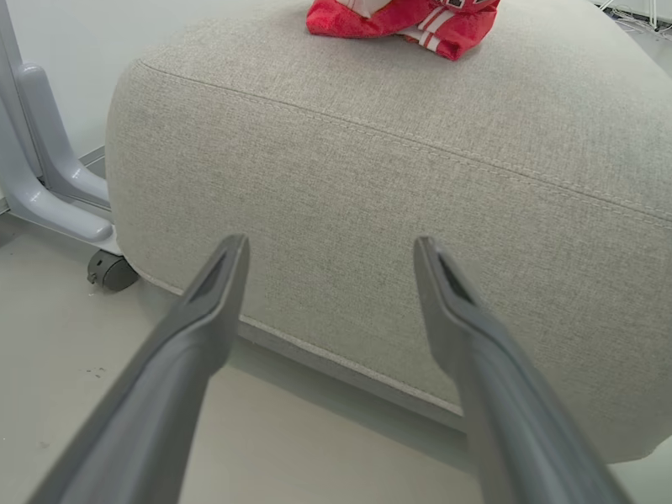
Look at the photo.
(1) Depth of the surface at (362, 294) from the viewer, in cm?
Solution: About 31.3 cm from the camera.
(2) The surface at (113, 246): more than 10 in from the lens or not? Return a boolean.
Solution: True
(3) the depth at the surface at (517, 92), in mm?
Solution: It's about 293 mm away.
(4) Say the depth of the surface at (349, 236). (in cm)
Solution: That's 29.0 cm.
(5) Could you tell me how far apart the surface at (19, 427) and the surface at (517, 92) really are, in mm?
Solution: ~523 mm
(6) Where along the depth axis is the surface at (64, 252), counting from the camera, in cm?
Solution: Approximately 54.7 cm.
